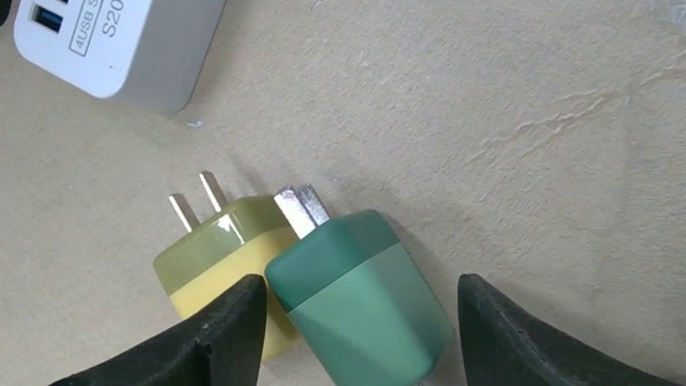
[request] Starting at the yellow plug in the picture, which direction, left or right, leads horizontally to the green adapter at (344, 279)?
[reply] Right.
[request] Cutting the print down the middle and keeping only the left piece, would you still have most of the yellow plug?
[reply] Yes.
